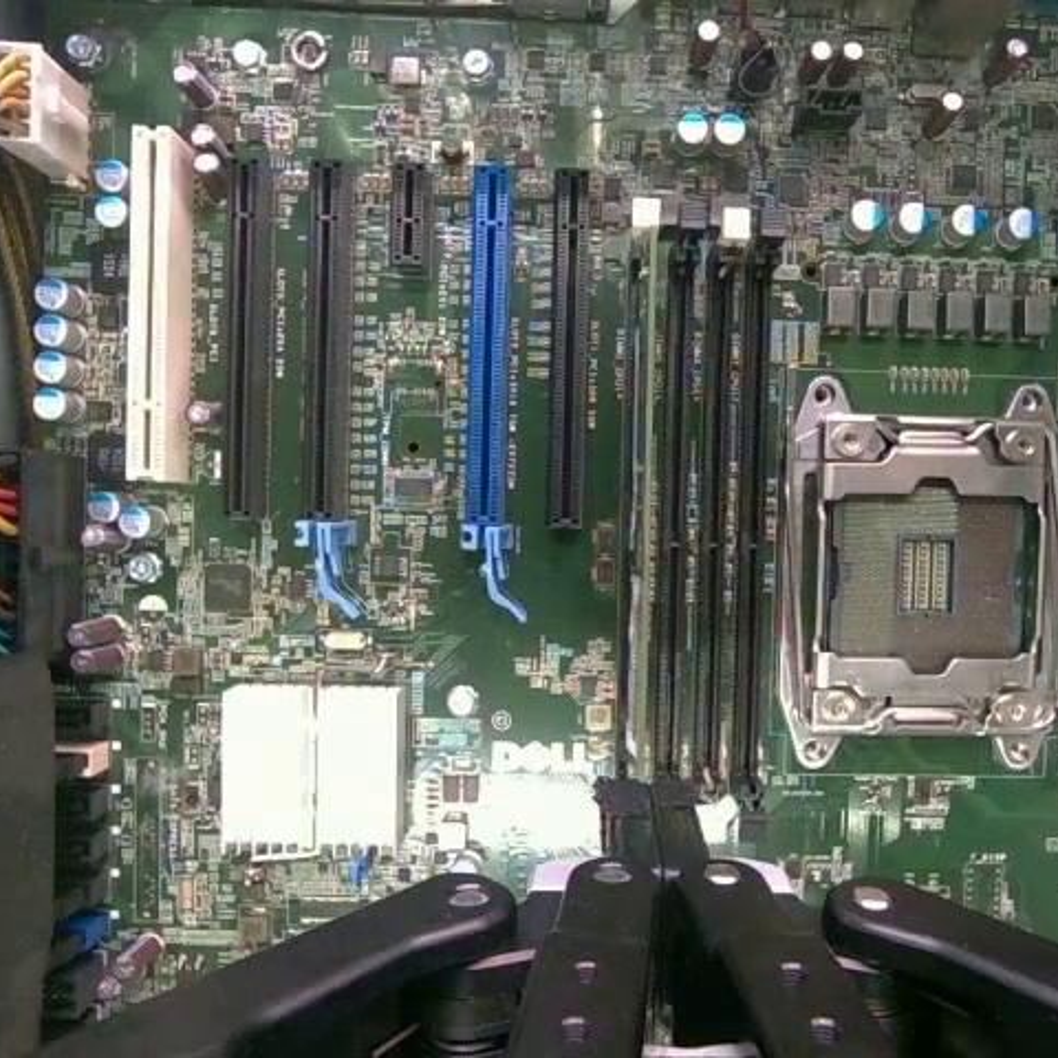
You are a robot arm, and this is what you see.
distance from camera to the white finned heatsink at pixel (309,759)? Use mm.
The estimated depth of the white finned heatsink at pixel (309,759) from the camera is 218 mm.
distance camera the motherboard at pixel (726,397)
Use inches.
The z-distance from the camera to the motherboard at pixel (726,397) is 8.9 in.
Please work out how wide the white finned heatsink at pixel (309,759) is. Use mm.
From the image, the width of the white finned heatsink at pixel (309,759) is estimated at 45 mm.
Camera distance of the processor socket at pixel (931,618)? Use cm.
Measured from the camera, the processor socket at pixel (931,618) is 22.9 cm away.
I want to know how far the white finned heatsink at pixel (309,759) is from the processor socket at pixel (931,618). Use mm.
The segment joining the white finned heatsink at pixel (309,759) and the processor socket at pixel (931,618) has a length of 165 mm.
